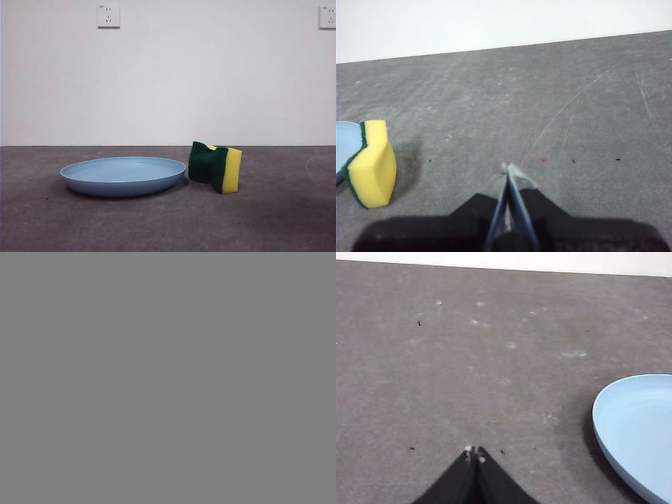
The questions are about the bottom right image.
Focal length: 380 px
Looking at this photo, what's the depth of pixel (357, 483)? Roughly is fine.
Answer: Pixel (357, 483) sits about 26 centimeters away.
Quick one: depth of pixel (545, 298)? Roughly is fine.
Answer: Around 65 centimeters.
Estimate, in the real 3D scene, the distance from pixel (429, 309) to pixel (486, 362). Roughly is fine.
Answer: That's roughly 17 centimeters.
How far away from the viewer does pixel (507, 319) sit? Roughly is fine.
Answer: Looks like 55 centimeters.
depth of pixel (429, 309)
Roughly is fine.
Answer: The depth is 55 centimeters.
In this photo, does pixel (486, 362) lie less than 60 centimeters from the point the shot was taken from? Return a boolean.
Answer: True
